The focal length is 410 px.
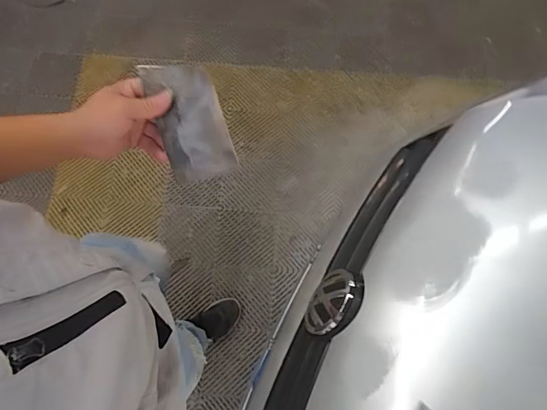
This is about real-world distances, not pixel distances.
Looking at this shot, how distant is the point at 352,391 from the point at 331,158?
108.0 cm

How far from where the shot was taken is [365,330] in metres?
0.656

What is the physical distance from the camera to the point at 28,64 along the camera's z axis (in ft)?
5.251

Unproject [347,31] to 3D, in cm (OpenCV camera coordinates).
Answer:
(31.6, -74.1, 177.1)

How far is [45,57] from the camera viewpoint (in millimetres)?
1605

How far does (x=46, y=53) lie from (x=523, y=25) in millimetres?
1878

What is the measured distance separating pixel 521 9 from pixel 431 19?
328 mm

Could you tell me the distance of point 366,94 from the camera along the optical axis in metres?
1.661

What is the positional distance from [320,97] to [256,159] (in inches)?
15.04

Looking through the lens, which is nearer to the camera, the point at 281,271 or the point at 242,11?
the point at 281,271

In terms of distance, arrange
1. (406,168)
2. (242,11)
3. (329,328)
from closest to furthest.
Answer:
(329,328) < (406,168) < (242,11)

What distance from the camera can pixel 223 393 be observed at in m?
1.290

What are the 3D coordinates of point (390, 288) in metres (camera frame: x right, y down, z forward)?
(0.192, 0.137, 0.682)

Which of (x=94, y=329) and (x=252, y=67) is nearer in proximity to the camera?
(x=94, y=329)

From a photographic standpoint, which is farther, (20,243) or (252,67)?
(252,67)

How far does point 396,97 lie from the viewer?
1.651 m

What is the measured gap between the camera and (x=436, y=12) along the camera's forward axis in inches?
66.27

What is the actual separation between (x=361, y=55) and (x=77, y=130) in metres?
1.590

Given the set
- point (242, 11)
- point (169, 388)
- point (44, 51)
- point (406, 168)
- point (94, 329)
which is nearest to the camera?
point (94, 329)

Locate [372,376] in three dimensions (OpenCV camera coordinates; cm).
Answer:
(14.7, 25.5, 61.5)

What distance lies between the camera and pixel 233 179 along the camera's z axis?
1509 mm

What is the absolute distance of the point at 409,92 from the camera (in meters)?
1.649

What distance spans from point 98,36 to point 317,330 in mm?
1529
